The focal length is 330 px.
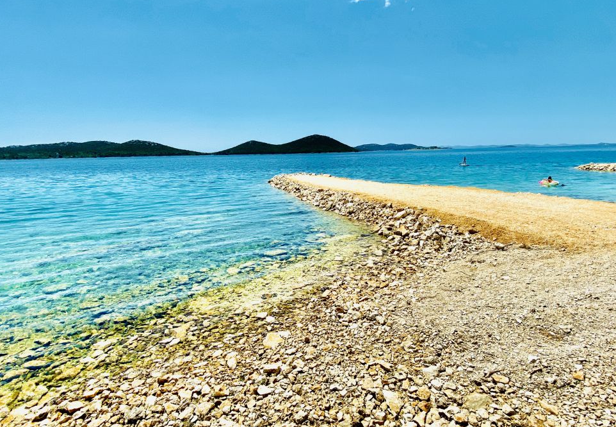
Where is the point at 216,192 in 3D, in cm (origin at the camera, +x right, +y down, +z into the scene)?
(-1148, -257, 4114)

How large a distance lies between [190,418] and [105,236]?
15.8 meters

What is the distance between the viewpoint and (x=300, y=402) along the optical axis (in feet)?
16.7

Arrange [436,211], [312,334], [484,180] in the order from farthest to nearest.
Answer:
[484,180] → [436,211] → [312,334]

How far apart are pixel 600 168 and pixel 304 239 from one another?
74.7 m

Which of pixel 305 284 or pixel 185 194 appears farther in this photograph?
pixel 185 194

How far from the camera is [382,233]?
17063 millimetres

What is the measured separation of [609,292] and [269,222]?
54.0 ft

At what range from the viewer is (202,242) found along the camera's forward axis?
16352mm

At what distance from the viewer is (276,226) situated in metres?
19.9

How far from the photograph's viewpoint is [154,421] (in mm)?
4832

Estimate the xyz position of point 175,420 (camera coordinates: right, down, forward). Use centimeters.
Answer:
(-201, 313, 484)

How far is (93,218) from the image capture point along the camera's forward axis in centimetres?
2309

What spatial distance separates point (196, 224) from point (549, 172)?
66.7m

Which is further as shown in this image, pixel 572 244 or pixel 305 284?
pixel 572 244

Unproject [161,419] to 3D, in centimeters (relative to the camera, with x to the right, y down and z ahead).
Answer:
(-223, 314, 487)

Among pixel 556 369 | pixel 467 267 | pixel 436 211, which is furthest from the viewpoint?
pixel 436 211

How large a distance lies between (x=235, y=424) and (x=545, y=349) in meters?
5.87

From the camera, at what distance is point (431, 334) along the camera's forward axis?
6861 mm

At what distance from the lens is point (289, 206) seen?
91.8ft

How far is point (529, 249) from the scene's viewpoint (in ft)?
40.6

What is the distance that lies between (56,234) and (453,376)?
20910mm

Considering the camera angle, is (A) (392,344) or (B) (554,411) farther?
(A) (392,344)
